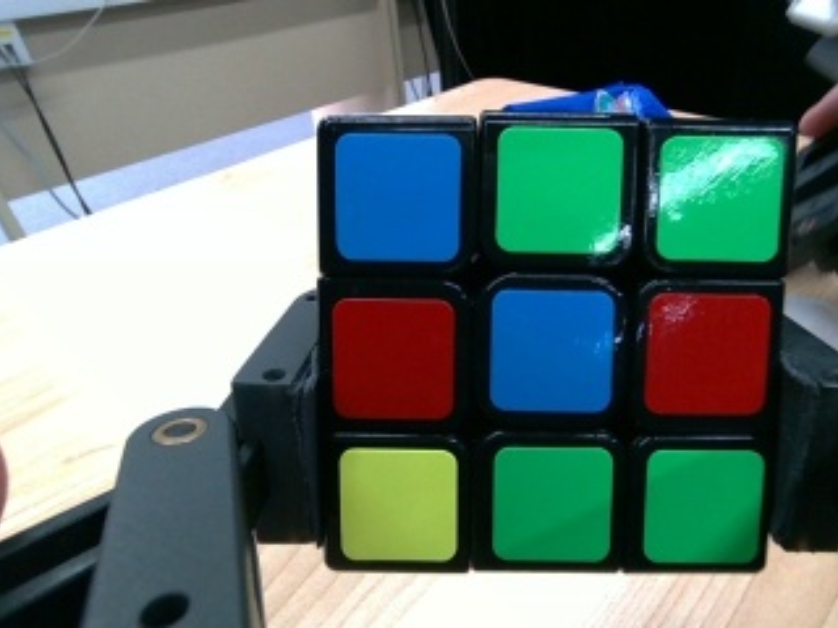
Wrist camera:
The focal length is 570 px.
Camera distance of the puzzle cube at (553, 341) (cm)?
7.4

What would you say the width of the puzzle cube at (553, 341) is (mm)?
60

